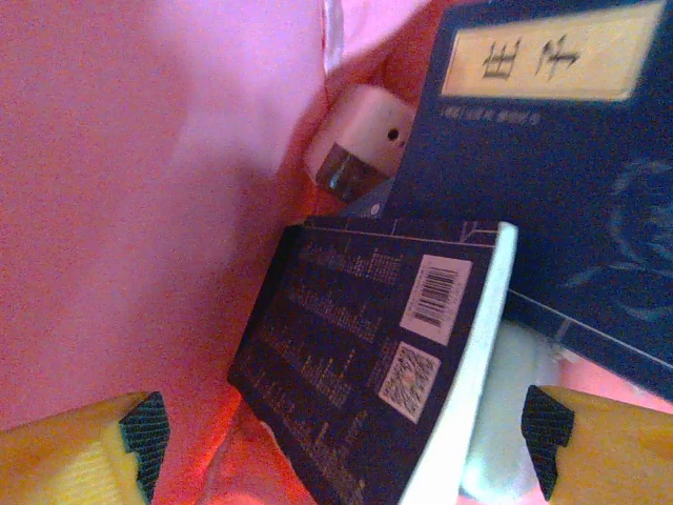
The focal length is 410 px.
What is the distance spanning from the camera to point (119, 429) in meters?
0.07

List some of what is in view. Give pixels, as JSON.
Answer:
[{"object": "dark blue book", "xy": [347, 348]}]

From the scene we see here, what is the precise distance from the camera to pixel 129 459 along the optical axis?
0.258 ft

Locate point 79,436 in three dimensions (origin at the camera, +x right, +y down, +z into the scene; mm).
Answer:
(-45, 32, 70)

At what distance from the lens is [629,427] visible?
70 mm

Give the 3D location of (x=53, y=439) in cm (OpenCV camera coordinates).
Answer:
(-4.9, 3.2, 7.0)

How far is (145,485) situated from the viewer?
8.5cm

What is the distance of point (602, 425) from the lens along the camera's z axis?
0.231 ft

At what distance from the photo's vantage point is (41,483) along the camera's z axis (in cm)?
5.7

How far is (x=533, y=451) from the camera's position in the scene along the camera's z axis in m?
0.09

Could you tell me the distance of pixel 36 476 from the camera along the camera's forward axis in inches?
2.31
